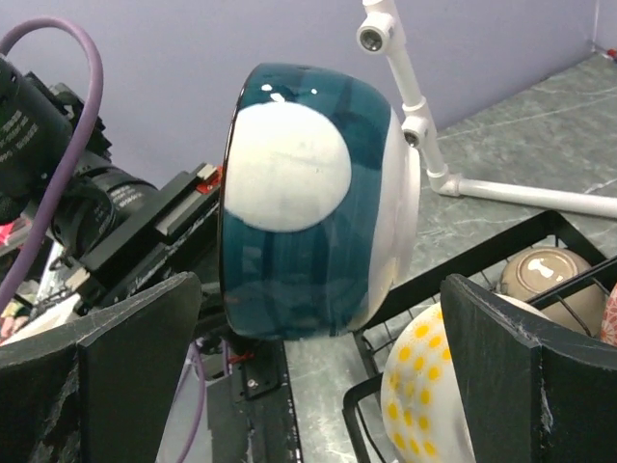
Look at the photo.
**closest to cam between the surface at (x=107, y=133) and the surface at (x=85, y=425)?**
the surface at (x=85, y=425)

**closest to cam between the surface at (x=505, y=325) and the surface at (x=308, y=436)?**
the surface at (x=505, y=325)

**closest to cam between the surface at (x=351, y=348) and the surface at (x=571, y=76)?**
the surface at (x=351, y=348)

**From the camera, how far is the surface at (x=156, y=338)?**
approximately 117 mm

